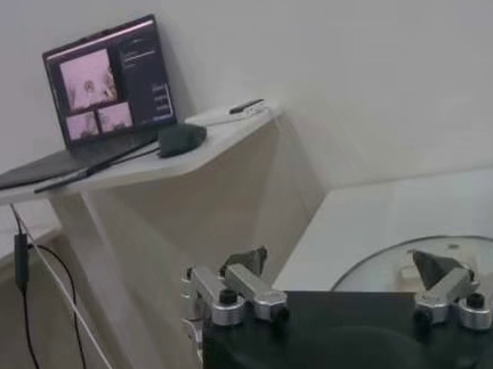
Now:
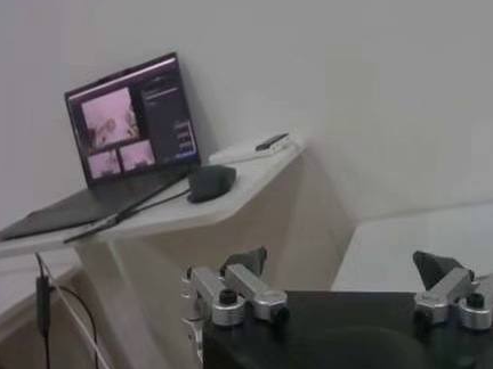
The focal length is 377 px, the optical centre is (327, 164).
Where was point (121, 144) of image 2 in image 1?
[99, 105]
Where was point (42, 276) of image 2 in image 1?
[20, 233]
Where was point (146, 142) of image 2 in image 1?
[124, 105]
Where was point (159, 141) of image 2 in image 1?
[136, 104]
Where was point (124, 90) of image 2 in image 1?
[103, 51]
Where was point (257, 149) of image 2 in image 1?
[230, 112]
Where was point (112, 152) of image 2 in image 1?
[90, 113]
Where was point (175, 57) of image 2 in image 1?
[153, 19]
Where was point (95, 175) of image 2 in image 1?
[73, 137]
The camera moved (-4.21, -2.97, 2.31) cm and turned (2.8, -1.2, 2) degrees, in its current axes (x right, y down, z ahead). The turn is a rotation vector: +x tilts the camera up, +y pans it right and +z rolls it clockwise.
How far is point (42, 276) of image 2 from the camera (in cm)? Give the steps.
In image 1: (20, 233)
Lens distortion: small
Corrected for the turn = (20, 233) rotated by (-2.8, 1.2, -2) degrees = (33, 261)
Parallax in y = 261 − 276 = -15 px
Pixels from centre = 261 − 164 = 97 px
Depth = (focal length × move down − pixels from centre × move ahead) / parallax = (377 × (-2.97) − 97 × 2.31) / (-15) = (-1119.69 − 224.07) / (-15) = -1343.76 / (-15) = 89.6 cm
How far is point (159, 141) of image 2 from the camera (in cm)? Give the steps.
In image 1: (136, 104)
Lens distortion: small
Corrected for the turn = (136, 104) rotated by (-2.8, 1.2, -2) degrees = (145, 130)
Parallax in x = 145 − 159 = -14 px
Pixels from centre = 145 − 327 = -182 px
Depth = (focal length × move right − pixels from centre × move ahead) / parallax = (377 × (-4.21) − (-182) × 2.31) / (-14) = (-1587.17 − (-420.42)) / (-14) = -1166.75 / (-14) = 83.3 cm
